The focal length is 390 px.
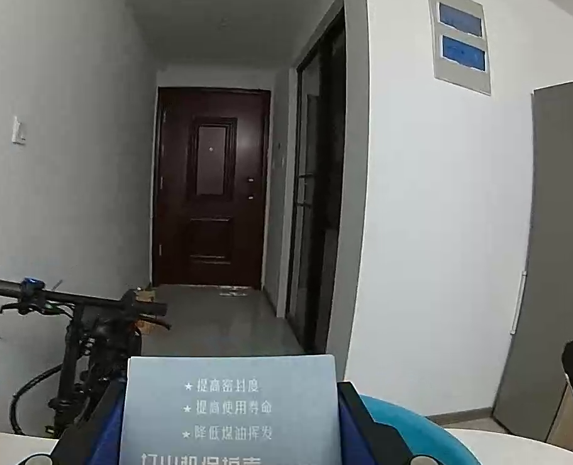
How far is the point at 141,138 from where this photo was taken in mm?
3182

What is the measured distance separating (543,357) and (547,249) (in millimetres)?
505

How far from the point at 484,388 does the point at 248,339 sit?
5.581 ft

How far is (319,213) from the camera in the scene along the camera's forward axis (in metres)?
2.54

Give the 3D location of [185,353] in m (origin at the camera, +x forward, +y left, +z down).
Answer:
(2.389, 0.655, 0.792)

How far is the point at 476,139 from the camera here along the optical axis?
158.1cm

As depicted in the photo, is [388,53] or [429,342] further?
[429,342]

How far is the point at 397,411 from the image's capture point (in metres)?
0.40

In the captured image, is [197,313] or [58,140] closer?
[58,140]

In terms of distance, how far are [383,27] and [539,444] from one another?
1.57m

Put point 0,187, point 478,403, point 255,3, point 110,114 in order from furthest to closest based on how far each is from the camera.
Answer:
point 255,3 → point 110,114 → point 478,403 → point 0,187

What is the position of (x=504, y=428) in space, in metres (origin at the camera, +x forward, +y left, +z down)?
(1.630, -1.213, 0.972)

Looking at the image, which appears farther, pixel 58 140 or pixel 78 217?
pixel 78 217

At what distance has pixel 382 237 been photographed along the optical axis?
5.114ft

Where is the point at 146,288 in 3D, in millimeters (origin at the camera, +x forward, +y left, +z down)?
(3739, 1429, 560)

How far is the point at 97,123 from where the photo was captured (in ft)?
6.25

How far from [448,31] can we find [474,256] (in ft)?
3.41

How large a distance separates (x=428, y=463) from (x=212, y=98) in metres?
4.22

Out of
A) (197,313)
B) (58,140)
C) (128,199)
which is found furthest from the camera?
(197,313)

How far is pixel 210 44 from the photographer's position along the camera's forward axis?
327.8 cm

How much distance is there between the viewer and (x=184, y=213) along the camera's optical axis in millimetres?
4023

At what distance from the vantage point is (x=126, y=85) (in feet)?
8.10

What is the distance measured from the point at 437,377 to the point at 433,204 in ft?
2.72
